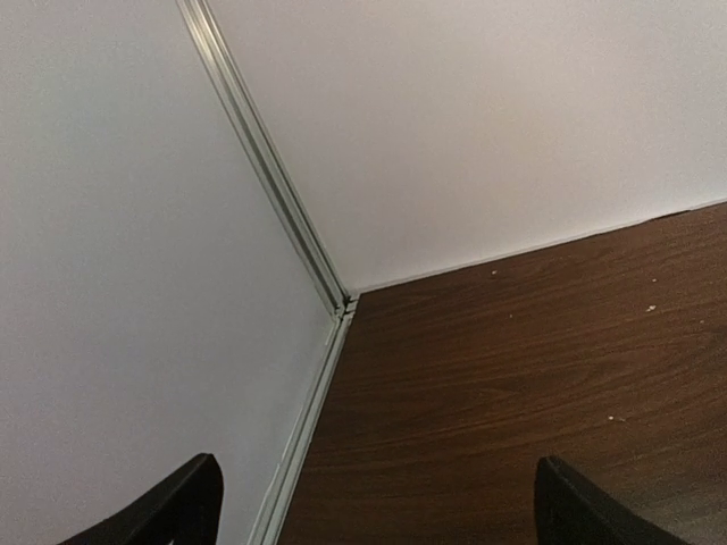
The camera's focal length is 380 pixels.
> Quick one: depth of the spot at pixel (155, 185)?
Relative to the camera, the spot at pixel (155, 185) sits at a depth of 12.6 in.
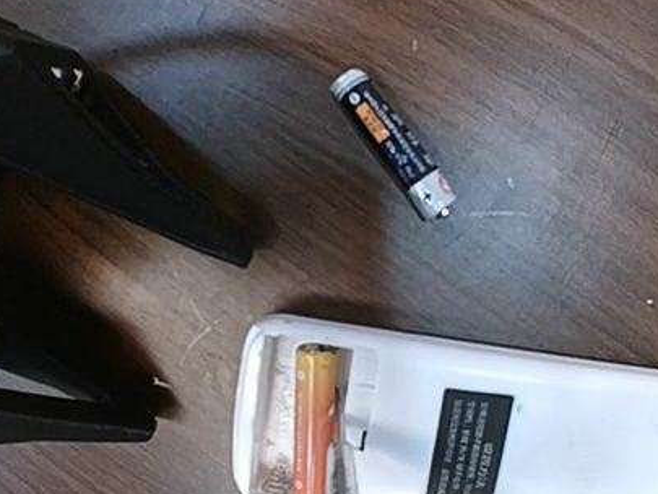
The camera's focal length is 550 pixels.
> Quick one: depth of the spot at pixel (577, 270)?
Relative to the camera, the spot at pixel (577, 270) sits at a depth of 5.3 in.
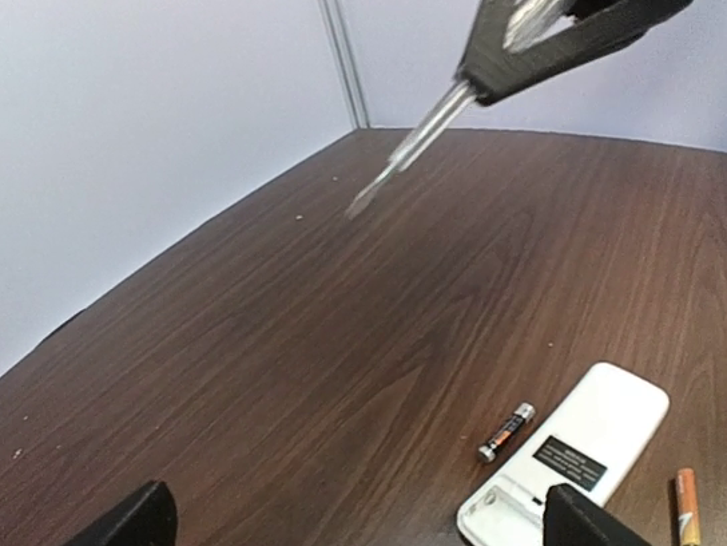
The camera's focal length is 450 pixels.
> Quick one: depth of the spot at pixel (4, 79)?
Relative to the camera, the spot at pixel (4, 79) sits at a depth of 15.3 in.
